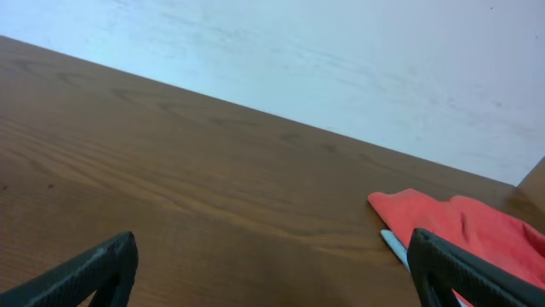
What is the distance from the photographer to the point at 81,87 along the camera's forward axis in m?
0.494

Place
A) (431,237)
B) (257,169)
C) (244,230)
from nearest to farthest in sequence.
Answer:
(431,237), (244,230), (257,169)

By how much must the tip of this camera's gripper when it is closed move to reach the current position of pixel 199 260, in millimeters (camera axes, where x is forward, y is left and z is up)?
(175, 69, -71)

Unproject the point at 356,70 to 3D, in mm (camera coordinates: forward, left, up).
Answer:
(544, -170, 162)

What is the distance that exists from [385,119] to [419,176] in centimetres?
13.5

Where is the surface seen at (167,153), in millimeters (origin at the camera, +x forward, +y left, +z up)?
(396, 147, -2)

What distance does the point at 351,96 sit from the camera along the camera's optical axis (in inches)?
22.42

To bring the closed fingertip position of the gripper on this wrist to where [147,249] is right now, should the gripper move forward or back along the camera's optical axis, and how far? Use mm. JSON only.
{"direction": "forward", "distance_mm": 170}

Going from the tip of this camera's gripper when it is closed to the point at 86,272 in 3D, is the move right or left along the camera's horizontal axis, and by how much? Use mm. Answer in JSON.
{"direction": "left", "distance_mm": 48}

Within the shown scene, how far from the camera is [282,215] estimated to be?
1.153 feet

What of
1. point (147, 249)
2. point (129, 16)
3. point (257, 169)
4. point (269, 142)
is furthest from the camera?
point (129, 16)

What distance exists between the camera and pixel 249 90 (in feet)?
1.942

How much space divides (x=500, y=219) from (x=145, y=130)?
57.4 cm

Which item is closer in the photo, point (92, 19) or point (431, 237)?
point (431, 237)

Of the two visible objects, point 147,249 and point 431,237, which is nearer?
point 431,237

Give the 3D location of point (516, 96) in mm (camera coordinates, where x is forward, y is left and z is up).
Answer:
(529, -477, 107)

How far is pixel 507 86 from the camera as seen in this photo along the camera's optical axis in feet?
1.714

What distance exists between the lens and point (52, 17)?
574 millimetres

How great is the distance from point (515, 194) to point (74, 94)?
0.887 m

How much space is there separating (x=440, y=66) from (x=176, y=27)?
1.705 feet

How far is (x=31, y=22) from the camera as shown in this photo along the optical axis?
58.5 centimetres

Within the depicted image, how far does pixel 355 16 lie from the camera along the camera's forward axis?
0.501 meters

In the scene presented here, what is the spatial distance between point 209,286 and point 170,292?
34 millimetres

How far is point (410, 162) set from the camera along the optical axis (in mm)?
581

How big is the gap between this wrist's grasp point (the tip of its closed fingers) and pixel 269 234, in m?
0.233

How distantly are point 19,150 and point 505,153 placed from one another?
2.766ft

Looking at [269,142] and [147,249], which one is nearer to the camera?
[147,249]
